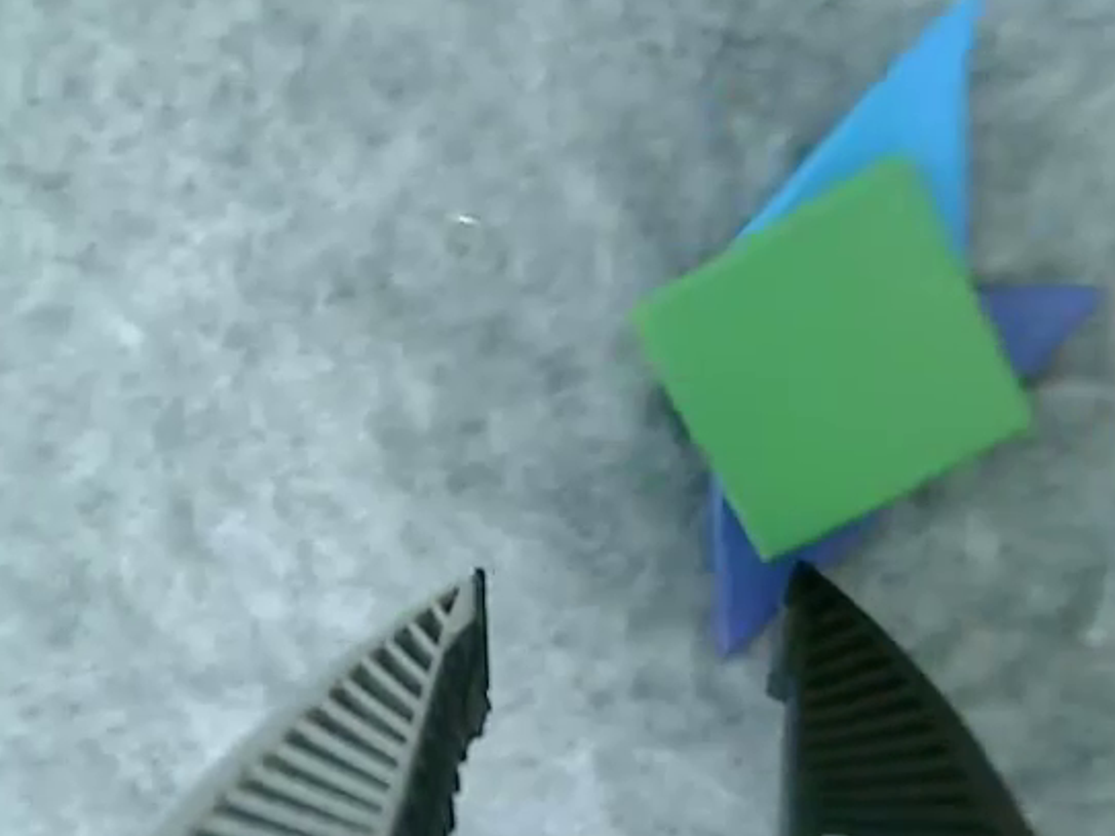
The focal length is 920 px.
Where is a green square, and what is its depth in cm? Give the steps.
Position in the image: (830, 362)
Edge pixels: (764, 231), (904, 491)
Span in the image = √((904 - 764)² + (491 - 231)²) = 295 px
Actual span ≈ 3.3 cm
Distance from the camera = focal length × actual span / span in the image = 920 × 3.3 / 295 = 10.3 cm
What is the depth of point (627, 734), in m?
0.137
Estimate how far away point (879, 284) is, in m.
0.102
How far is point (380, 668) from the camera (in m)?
0.103
